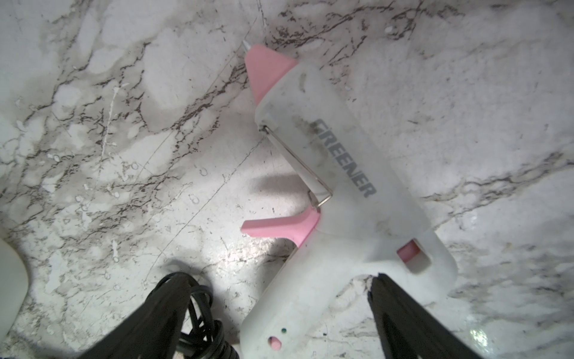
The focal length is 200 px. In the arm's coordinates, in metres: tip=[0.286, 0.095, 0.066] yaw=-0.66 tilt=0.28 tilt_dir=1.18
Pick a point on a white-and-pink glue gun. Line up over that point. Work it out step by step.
White-and-pink glue gun: pixel (342, 186)
Where the gripper would land: (287, 230)
Offset right in the image ≈ 0.029 m
Offset up in the image ≈ 0.044 m
Image right, in the arm's axes = (cos(yaw), sin(yaw)) = (cos(-0.66), sin(-0.66)) = (0.790, -0.613)
Image up, in the arm's axes = (-sin(yaw), cos(yaw)) = (0.613, 0.790)
Move = offset right × image right + offset up × image up = 0.029 × (0.790, -0.613) + 0.044 × (0.613, 0.790) = (0.050, 0.017) m
Goal = tip + move = (0.286, 0.095) + (0.050, 0.017) = (0.336, 0.112) m
Distance to move = √(0.050² + 0.017²) = 0.053 m
Lined up before moving (within 0.02 m)? 0.053 ≥ 0.02, so no
